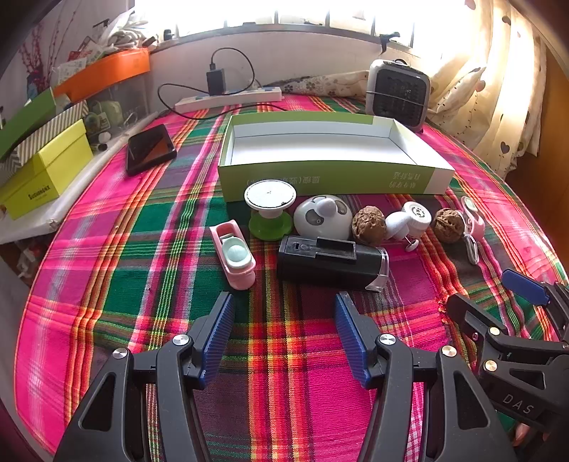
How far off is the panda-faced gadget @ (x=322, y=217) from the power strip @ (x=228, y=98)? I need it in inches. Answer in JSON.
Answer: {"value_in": 17}
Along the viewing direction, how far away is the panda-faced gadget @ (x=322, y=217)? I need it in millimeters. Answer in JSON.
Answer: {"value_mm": 146}
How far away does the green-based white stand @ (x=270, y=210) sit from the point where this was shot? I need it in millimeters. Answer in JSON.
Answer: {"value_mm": 132}
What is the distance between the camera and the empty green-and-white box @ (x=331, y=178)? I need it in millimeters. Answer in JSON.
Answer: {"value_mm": 173}
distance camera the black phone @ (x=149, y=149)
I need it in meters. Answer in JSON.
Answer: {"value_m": 0.25}
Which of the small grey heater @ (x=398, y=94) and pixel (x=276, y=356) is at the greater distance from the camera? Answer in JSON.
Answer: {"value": "small grey heater @ (x=398, y=94)"}
